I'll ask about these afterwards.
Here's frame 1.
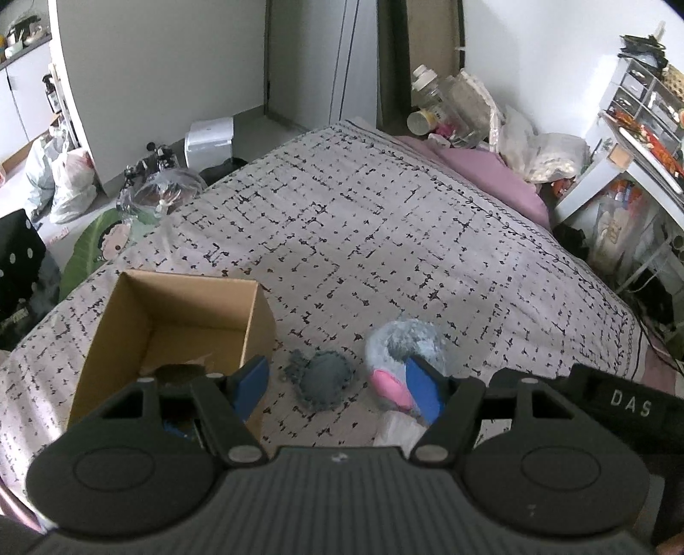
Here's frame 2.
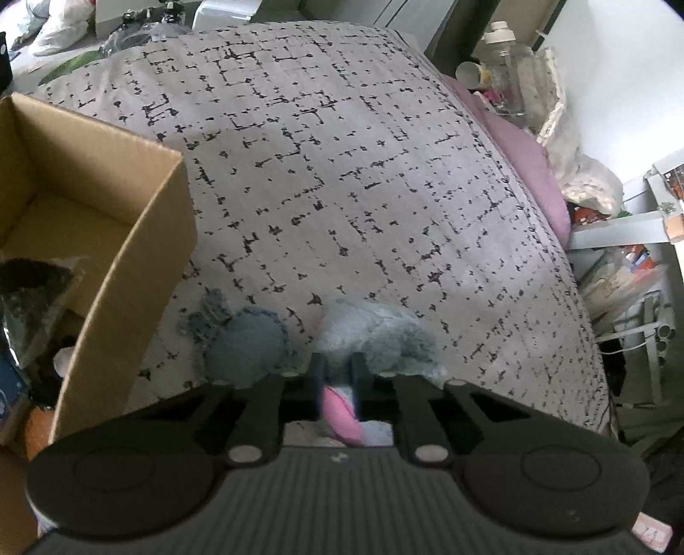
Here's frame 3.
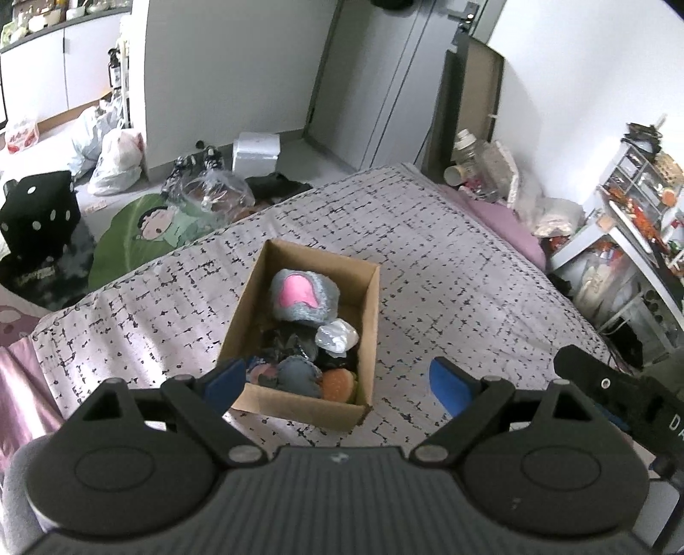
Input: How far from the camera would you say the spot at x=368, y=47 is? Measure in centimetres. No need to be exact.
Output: Maybe 115 cm.
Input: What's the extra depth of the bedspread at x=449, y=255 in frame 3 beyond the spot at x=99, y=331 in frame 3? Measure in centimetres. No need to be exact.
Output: Around 27 cm, I think.
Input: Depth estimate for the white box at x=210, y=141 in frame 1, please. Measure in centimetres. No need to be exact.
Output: About 109 cm from the camera.
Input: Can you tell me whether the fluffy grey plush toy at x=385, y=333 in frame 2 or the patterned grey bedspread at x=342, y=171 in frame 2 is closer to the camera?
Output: The fluffy grey plush toy is closer to the camera.
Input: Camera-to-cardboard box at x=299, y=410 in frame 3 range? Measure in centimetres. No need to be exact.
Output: Around 30 cm.
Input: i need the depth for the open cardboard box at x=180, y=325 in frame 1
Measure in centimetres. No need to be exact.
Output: About 33 cm.
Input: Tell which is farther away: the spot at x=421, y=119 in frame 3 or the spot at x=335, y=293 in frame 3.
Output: The more distant is the spot at x=421, y=119 in frame 3.
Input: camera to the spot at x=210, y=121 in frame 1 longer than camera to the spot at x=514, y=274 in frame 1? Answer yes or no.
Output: yes
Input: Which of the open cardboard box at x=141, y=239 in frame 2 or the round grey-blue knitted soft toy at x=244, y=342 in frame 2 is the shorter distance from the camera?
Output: The closer one is the open cardboard box.
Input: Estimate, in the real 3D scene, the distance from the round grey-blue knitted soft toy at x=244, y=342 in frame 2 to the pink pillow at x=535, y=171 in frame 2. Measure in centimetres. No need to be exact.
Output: Just about 51 cm.
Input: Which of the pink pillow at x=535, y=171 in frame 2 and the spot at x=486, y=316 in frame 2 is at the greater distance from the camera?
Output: The pink pillow at x=535, y=171 in frame 2, by depth.
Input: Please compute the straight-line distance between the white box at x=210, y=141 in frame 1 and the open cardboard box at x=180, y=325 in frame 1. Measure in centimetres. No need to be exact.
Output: It's about 104 cm.
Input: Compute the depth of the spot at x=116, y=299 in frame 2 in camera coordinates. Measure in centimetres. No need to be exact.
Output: It's roughly 10 cm from the lens.
